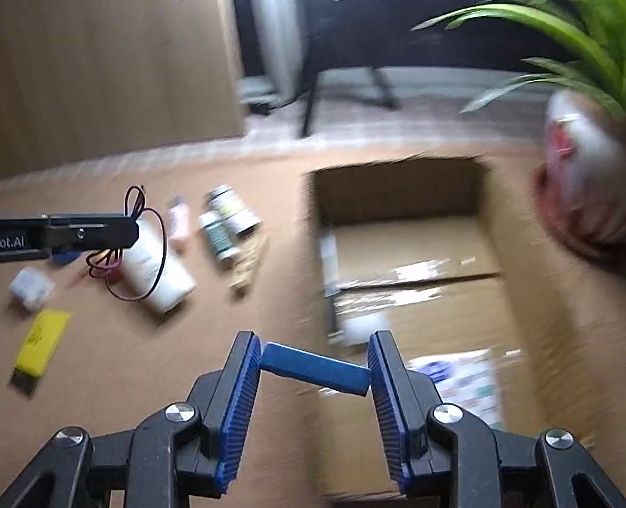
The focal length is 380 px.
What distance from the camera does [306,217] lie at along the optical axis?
0.281 m

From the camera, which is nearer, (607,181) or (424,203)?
(607,181)

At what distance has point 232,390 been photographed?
86mm

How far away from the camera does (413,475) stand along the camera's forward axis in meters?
0.064

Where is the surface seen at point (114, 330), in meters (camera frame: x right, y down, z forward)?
(-0.182, 0.071, 0.308)

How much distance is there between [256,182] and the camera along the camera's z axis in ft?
1.360

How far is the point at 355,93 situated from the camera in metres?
0.536

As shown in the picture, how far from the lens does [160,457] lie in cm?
6.1

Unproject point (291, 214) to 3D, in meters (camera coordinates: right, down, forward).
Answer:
(-0.021, -0.040, 0.376)

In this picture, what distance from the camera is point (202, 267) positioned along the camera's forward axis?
344 mm

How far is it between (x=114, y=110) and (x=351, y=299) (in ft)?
1.417

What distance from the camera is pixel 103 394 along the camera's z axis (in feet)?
0.876

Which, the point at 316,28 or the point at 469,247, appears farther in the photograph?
the point at 316,28

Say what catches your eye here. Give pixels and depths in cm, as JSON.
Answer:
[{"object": "cardboard box", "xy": [518, 248], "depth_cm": 26.6}]

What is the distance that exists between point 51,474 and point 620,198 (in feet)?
1.174

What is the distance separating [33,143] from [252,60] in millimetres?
401

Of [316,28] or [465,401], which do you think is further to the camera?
[316,28]

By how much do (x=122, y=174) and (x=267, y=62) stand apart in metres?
0.267
